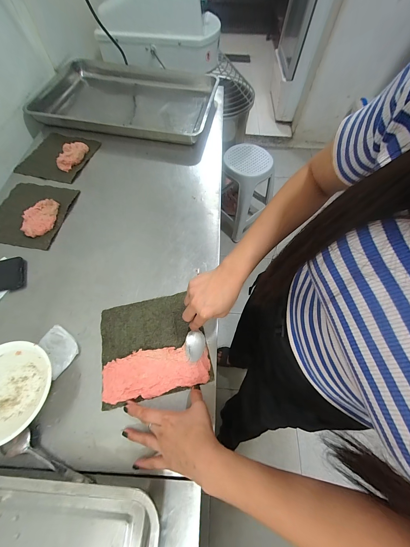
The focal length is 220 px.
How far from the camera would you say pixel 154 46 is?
0.915 metres

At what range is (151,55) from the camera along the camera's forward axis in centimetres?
93.9

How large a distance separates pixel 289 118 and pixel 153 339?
2.205 meters

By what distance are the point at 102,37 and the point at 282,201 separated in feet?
3.836

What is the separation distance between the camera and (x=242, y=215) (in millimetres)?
1351

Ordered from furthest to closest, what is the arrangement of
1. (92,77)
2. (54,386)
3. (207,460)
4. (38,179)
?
(92,77), (38,179), (54,386), (207,460)

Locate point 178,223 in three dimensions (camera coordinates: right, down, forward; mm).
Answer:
(-67, -129, 554)

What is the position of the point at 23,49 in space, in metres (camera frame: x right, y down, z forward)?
(-0.585, -0.720, 0.696)

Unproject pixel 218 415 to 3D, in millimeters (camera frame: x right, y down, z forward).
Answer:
(62, 670, 1024)

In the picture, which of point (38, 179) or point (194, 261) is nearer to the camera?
point (194, 261)

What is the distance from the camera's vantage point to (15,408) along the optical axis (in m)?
0.350

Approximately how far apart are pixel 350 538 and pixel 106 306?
17.93 inches

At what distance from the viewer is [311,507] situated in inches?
8.60

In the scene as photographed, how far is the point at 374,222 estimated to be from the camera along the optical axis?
14.4cm

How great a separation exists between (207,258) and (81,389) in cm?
35.2

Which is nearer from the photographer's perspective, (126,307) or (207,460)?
(207,460)

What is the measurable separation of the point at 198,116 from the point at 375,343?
91.3cm

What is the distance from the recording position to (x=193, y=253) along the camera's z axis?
20.18 inches

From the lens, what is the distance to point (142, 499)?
0.282 m

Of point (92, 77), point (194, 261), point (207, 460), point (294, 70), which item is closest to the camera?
point (207, 460)

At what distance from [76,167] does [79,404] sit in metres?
0.615

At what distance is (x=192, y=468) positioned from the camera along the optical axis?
26.4 cm

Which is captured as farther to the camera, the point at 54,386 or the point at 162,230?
the point at 162,230
